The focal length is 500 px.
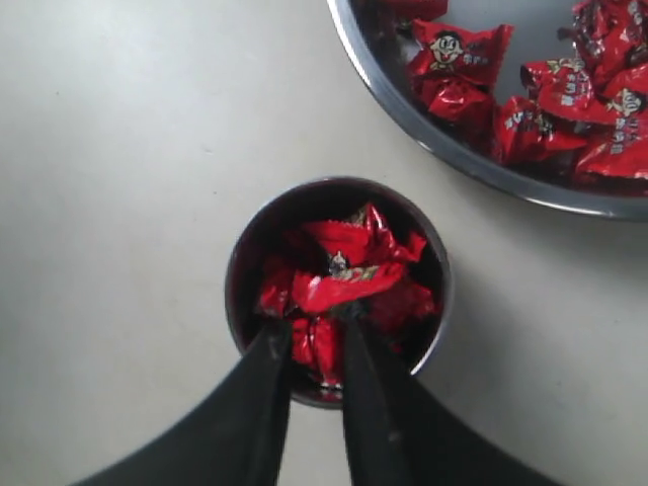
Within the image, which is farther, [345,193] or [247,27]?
[247,27]

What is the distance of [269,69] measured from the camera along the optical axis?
239 mm

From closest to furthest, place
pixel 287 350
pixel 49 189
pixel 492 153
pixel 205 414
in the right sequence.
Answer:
pixel 205 414
pixel 287 350
pixel 492 153
pixel 49 189

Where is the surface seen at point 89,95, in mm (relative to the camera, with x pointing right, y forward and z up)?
(-118, 254, 64)

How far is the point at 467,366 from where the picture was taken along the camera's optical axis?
0.21 m

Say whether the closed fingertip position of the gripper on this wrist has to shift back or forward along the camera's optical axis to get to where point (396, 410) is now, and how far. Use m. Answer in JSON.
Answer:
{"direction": "back", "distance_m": 0.042}

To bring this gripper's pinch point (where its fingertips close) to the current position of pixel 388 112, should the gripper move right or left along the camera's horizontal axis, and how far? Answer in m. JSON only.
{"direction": "right", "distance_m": 0.025}

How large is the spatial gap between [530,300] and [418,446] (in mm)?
157

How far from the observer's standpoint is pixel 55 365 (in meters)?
0.24

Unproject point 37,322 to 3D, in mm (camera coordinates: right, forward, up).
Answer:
(-138, 244, -48)

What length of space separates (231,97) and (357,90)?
61 millimetres

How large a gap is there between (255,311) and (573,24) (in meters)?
0.18

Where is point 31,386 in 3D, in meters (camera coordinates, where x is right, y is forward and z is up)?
(-0.139, 0.240, -0.078)

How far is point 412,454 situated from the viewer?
2.59 inches

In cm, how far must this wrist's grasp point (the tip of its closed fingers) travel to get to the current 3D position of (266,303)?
3.7

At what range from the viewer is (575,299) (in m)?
0.20

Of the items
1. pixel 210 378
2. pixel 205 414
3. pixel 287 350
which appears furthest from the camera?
pixel 210 378

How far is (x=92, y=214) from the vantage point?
0.25m

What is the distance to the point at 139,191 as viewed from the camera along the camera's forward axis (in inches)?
9.55

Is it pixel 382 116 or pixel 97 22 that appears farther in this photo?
pixel 97 22

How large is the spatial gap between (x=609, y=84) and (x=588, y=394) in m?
0.12

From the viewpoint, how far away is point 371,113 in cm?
22.8

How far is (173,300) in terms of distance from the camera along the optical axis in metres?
0.23

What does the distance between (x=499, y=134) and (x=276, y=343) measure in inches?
5.32

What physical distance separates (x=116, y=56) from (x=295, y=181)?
0.376ft

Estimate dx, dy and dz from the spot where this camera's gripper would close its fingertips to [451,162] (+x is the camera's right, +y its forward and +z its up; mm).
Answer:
(46, 58, 53)

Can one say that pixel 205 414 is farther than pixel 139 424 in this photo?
No
